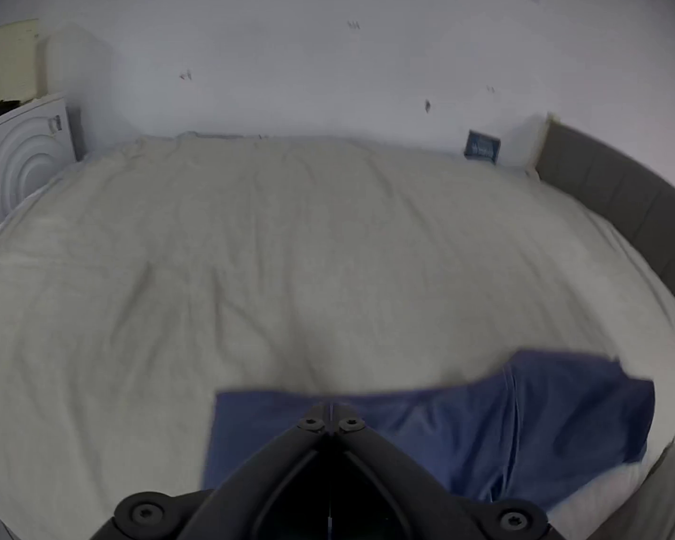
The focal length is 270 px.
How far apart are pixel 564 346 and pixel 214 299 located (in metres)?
0.42

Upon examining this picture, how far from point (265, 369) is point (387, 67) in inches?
43.68

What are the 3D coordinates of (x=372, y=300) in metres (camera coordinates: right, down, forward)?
(0.037, 0.032, 0.279)

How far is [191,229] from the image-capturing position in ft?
1.13

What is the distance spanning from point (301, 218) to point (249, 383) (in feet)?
0.85

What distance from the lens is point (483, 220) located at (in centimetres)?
47.3

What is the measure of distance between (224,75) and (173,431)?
1154 mm

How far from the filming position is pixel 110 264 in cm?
27.6

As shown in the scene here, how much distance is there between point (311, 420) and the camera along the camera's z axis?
0.09 m

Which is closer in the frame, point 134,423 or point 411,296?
point 134,423

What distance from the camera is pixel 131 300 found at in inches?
9.37

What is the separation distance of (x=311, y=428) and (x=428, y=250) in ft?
1.06

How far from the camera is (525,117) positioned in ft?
3.08

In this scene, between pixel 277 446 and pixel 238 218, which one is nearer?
pixel 277 446

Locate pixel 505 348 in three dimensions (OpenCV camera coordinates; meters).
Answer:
(0.183, 0.083, 0.247)

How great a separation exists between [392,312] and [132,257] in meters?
0.33

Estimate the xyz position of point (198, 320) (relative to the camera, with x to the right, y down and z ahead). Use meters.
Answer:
(-0.134, 0.047, 0.234)

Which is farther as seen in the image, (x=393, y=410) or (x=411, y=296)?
(x=411, y=296)

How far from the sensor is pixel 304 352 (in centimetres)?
22.3

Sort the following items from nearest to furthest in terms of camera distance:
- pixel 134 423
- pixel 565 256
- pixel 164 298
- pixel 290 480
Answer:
pixel 290 480 → pixel 134 423 → pixel 164 298 → pixel 565 256

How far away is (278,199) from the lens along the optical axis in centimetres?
43.5

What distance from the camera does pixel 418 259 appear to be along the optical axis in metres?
0.34

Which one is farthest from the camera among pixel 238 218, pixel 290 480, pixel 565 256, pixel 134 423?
pixel 565 256
